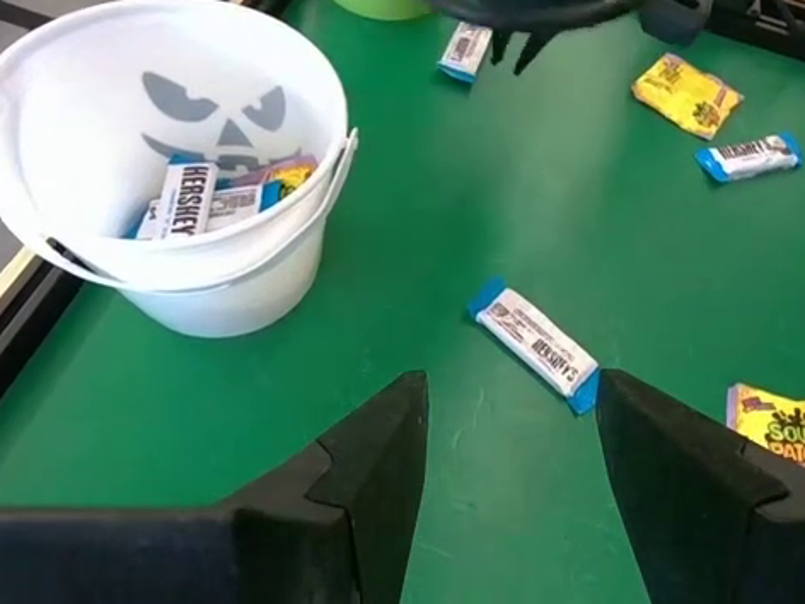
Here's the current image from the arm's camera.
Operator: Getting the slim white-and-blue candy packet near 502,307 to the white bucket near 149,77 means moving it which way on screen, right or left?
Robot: left
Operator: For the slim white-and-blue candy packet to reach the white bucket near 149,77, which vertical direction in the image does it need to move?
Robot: up
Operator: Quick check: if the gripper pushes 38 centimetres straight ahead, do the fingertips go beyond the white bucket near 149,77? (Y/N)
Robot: Y
